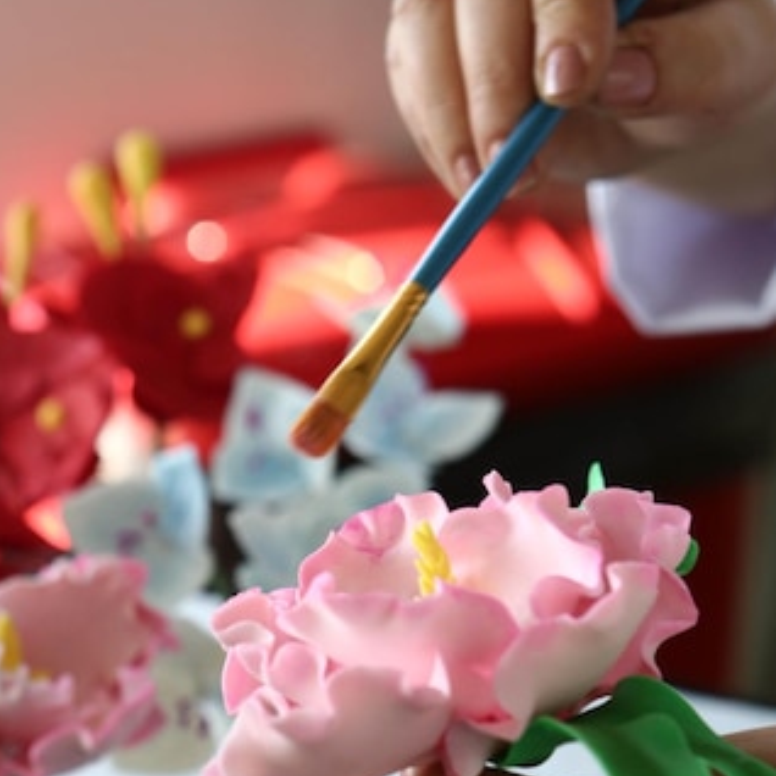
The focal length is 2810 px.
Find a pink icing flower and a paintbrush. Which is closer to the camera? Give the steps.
Pink icing flower: at (440, 635), depth ≈ 44.2 cm
Paintbrush: at (472, 211), depth ≈ 58.3 cm
Depths: 44.2 < 58.3
Answer: pink icing flower
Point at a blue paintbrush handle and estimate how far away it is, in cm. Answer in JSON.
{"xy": [552, 115], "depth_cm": 65.2}
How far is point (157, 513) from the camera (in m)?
0.714
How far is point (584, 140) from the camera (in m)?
0.760
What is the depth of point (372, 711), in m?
0.436
